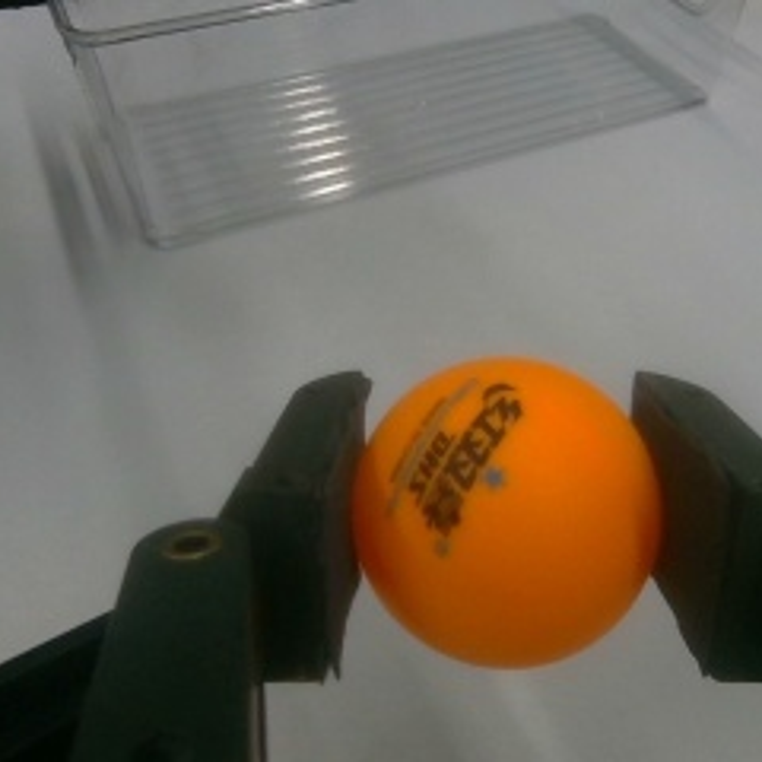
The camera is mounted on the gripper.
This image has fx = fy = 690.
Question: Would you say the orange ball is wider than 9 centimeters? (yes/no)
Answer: No.

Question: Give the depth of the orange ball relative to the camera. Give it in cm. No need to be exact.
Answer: The orange ball sits about 7 centimeters away.

